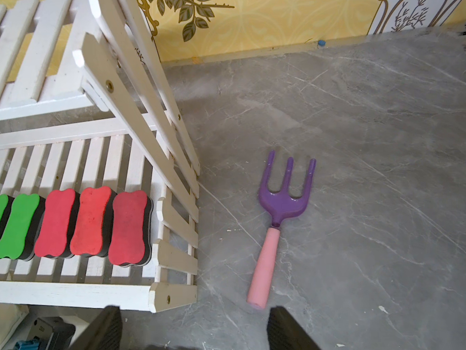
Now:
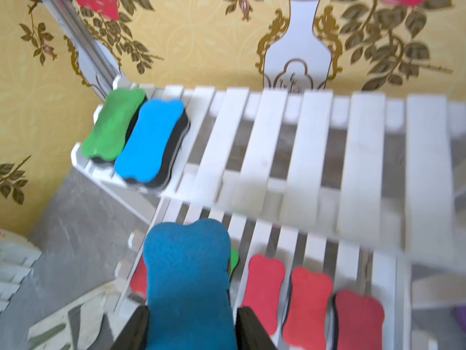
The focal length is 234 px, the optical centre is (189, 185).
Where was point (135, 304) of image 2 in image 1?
out of view
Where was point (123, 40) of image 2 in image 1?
out of view
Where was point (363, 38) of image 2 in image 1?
out of view
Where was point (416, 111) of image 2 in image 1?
[57, 4]
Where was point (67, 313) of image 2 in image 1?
out of view
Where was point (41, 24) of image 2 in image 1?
out of view
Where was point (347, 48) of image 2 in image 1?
out of view
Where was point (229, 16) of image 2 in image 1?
out of view
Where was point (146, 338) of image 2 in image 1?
on the gripper
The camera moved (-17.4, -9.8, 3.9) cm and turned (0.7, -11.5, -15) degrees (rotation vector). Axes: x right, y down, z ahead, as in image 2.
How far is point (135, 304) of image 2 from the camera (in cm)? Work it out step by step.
Match in image 1: out of view, so can't triangulate
Depth ≈ 28.6 cm
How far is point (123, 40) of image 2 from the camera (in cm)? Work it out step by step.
Match in image 1: out of view, so can't triangulate
Depth ≈ 60.1 cm
